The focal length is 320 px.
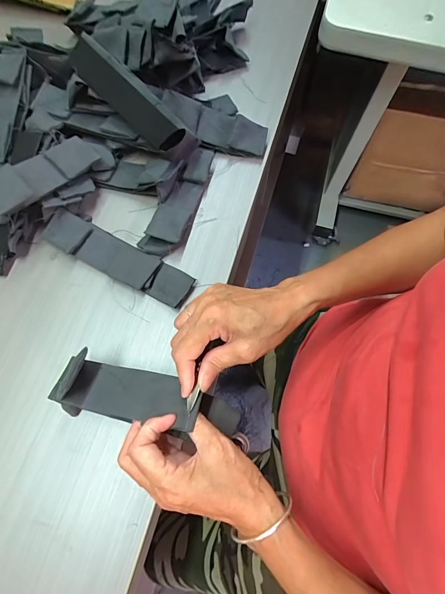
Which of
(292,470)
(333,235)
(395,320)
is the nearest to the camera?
(395,320)

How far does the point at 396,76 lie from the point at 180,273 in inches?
28.62

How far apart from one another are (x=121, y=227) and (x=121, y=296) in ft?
0.32

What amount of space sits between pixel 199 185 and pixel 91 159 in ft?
0.46

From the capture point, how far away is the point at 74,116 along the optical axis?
42.7 cm

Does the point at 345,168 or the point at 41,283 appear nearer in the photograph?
the point at 41,283

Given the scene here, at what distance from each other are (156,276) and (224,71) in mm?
359

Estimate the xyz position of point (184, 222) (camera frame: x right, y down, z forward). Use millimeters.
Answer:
(-48, -94, 399)

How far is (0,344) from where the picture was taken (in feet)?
1.31

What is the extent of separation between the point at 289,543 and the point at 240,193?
387 mm

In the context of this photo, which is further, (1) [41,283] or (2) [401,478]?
(1) [41,283]

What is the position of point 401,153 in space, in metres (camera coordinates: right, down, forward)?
(0.554, -0.442, 0.976)

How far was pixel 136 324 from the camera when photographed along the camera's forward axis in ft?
1.24

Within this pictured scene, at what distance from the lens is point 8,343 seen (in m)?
0.40

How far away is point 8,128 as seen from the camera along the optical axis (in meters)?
0.41

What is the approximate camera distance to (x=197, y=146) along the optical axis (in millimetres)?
436

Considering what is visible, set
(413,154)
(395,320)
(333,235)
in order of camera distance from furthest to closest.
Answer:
(333,235) → (413,154) → (395,320)

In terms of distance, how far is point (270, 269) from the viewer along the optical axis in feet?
3.92

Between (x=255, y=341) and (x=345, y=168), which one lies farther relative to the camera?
(x=345, y=168)

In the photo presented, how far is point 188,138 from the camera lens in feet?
1.30

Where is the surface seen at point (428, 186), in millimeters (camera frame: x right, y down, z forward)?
(695, -373, 1065)

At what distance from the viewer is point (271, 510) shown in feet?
0.81

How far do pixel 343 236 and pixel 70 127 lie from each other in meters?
1.09
